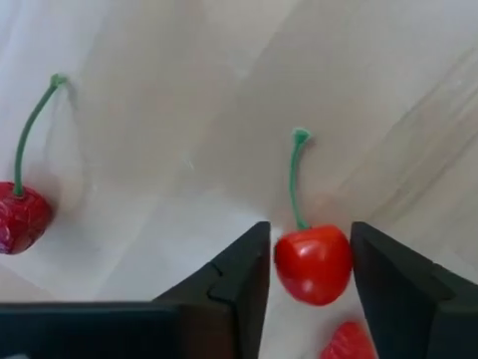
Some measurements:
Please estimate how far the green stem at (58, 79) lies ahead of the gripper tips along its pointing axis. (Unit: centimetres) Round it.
About 1 centimetre
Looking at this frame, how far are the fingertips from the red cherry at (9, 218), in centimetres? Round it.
About 10 centimetres
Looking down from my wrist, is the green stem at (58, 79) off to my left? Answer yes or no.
Yes
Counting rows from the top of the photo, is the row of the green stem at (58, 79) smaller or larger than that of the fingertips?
Smaller
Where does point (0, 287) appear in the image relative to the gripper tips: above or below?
Below
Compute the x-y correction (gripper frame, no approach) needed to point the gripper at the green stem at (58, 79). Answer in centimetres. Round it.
Left by 8 centimetres, up by 5 centimetres
